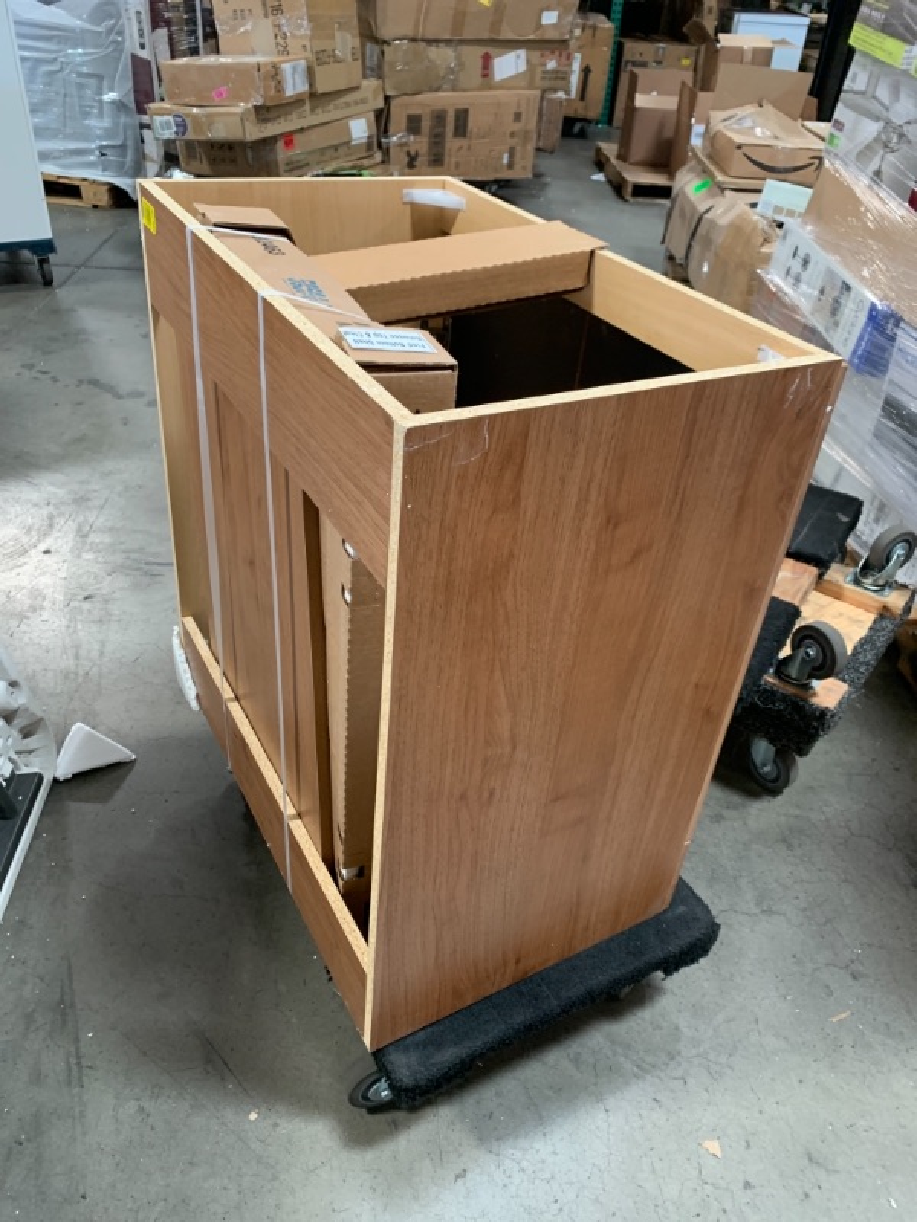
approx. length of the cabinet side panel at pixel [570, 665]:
3 feet
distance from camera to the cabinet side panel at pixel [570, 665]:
5 feet
